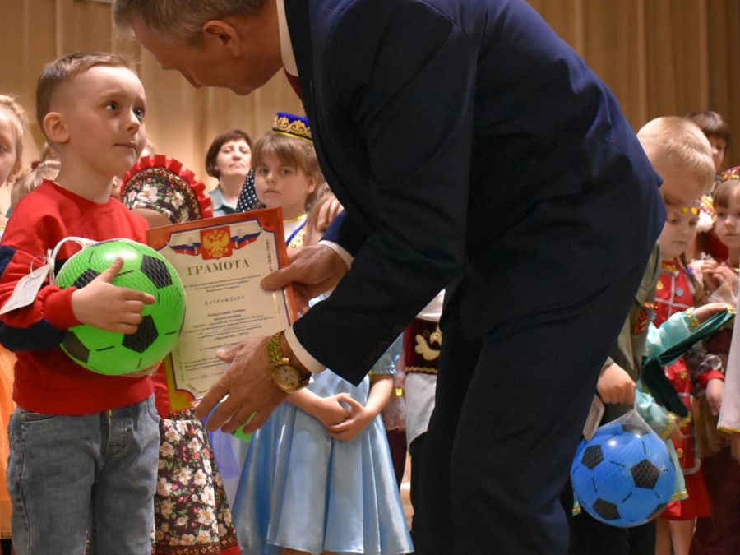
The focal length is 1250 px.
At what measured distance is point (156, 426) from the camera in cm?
227

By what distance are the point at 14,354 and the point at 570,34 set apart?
222 inches

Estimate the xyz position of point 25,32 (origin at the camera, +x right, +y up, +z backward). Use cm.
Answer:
(-174, 124, -621)

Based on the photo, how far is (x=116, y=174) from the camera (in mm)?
2273

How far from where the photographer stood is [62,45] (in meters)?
6.30

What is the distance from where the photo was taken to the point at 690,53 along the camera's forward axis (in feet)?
27.7

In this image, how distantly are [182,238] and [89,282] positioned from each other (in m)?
0.16

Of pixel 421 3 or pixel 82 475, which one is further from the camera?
pixel 82 475

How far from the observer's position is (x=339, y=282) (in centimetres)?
173

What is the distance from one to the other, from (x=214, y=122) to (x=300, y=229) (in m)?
3.63

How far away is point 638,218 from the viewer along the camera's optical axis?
1.72 metres

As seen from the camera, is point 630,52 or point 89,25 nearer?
point 89,25

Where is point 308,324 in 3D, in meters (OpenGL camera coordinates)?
(-0.08, -0.06, -1.62)

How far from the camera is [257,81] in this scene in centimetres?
178

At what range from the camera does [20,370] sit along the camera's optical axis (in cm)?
213

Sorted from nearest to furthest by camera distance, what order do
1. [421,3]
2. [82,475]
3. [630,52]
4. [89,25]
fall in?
[421,3] < [82,475] < [89,25] < [630,52]

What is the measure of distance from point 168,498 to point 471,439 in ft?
3.88

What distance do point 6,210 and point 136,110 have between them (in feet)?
5.06

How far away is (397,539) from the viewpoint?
3.04 metres

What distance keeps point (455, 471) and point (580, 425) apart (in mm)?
188

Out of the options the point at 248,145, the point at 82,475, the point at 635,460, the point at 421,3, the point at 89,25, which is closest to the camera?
the point at 421,3

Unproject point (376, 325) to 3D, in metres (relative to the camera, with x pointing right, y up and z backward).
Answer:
(0.01, -0.06, -1.62)
